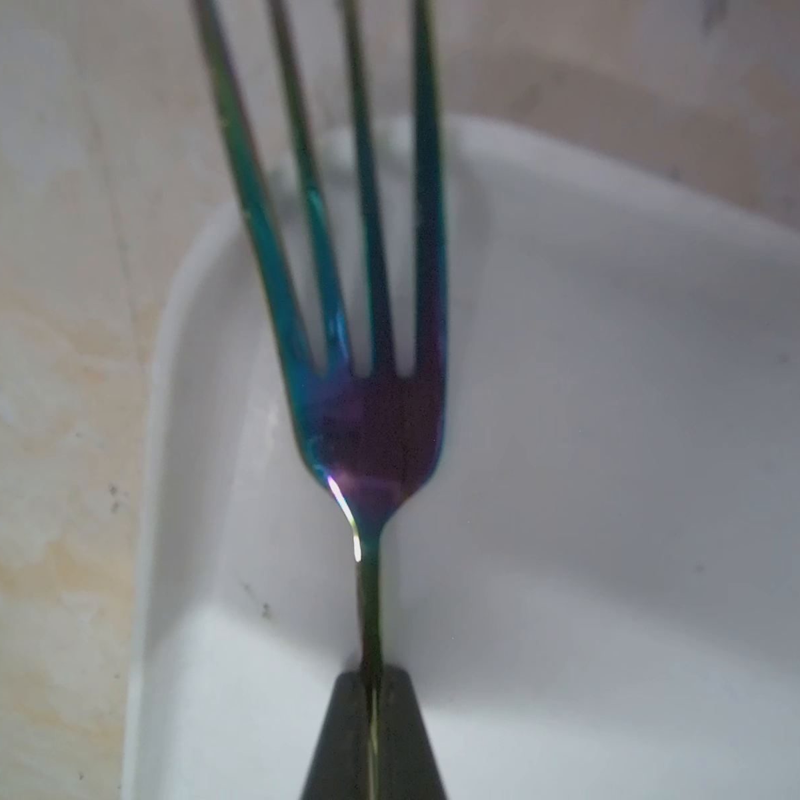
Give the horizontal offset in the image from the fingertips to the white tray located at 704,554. 0.046 m right
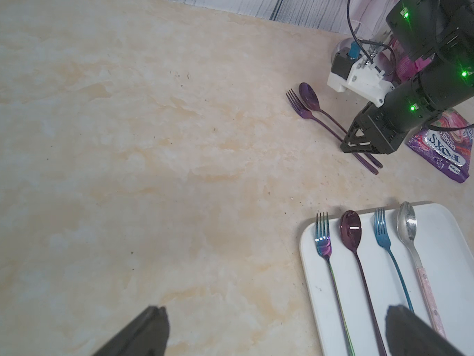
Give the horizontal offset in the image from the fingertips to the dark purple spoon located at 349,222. 0.119 m right
